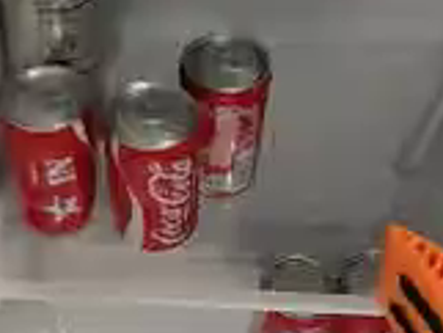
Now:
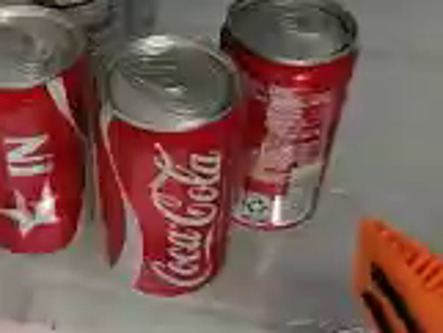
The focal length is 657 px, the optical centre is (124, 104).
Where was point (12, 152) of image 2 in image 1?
[50, 170]
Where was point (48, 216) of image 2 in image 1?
[73, 207]
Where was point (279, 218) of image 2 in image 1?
[230, 188]
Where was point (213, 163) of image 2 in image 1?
[186, 164]
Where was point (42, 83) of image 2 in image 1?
[69, 125]
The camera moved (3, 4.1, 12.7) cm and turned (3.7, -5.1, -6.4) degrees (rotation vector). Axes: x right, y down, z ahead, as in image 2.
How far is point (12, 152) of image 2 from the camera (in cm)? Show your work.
Same point in image 1: (50, 170)
Lens distortion: small
Corrected for the turn = (50, 170) rotated by (-3.7, 5.1, 6.4) degrees = (99, 207)
Shift in x = 99 - 12 = 87 px
Pixels from centre = 99 - 124 = -25 px
Depth = (focal length * move right - pixels from centre * move ahead) / shift = (657 * 3 - (-25) * 12.7) / 87 = (1971 - (-317.5)) / 87 = 2288.5 / 87 = 26.3 cm
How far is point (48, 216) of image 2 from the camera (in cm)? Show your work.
Same point in image 1: (73, 207)
Lens distortion: small
Corrected for the turn = (73, 207) rotated by (-3.7, 5.1, 6.4) degrees = (118, 247)
Shift in x = 118 - 48 = 70 px
Pixels from centre = 118 - 124 = -6 px
Depth = (focal length * move right - pixels from centre * move ahead) / shift = (657 * 3 - (-6) * 12.7) / 70 = (1971 - (-76.2)) / 70 = 2047.2 / 70 = 29.2 cm
